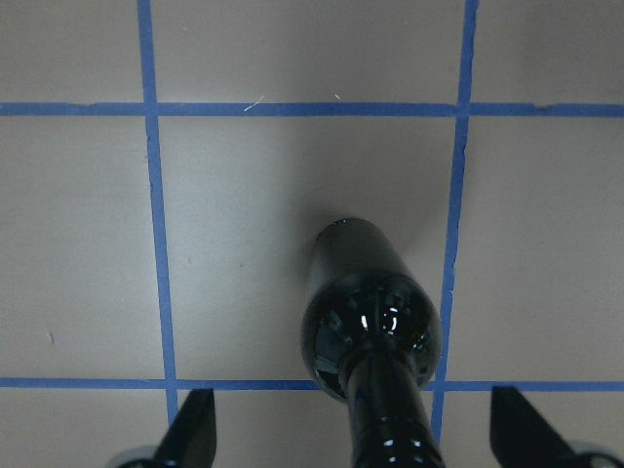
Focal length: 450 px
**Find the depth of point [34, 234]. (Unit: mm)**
approximately 373 mm

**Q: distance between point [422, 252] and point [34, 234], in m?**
approximately 0.322 m

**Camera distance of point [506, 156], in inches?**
approximately 13.9 in

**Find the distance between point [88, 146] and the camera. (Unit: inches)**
approximately 14.0 in

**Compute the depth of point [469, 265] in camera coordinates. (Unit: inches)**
approximately 14.8 in

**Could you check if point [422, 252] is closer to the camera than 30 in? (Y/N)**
Y

